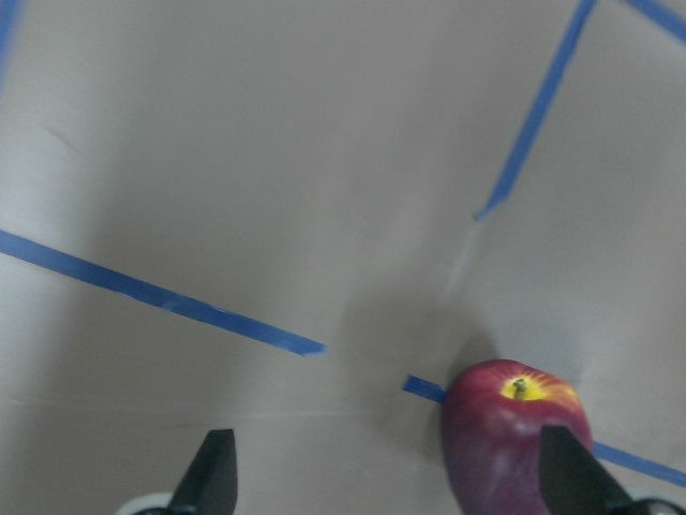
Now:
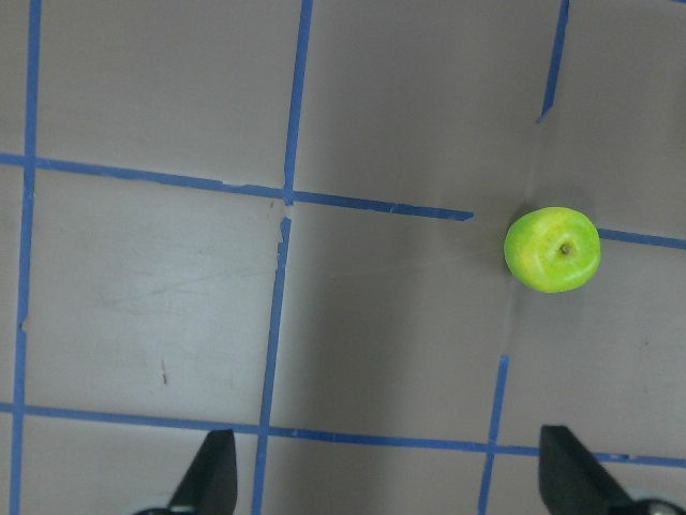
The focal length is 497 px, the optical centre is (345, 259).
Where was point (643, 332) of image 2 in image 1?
out of view
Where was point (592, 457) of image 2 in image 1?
on the gripper
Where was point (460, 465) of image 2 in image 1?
out of view
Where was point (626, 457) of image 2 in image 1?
out of view
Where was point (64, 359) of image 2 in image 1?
out of view
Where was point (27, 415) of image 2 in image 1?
out of view
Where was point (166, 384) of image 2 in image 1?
out of view
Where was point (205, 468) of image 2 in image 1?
on the gripper
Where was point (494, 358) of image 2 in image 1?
out of view
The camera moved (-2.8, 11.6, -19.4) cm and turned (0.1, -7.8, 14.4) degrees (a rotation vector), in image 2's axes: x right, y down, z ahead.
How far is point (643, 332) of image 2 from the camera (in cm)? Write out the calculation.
In image 1: out of view, so can't triangulate
Depth by eye ≈ 52.5 cm
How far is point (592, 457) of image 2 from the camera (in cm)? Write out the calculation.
In image 1: it moves with the camera, so can't triangulate
Depth by eye ≈ 12.5 cm
